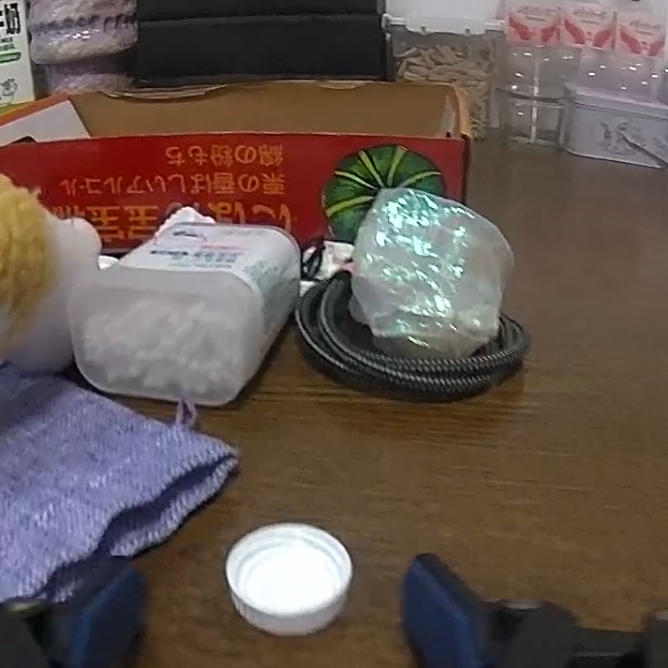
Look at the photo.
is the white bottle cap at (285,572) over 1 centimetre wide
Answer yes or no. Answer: yes
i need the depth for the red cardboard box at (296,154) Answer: approximately 31.7 centimetres
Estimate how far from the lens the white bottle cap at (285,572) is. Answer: approximately 16.8 centimetres
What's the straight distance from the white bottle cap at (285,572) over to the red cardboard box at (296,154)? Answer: approximately 21.9 centimetres
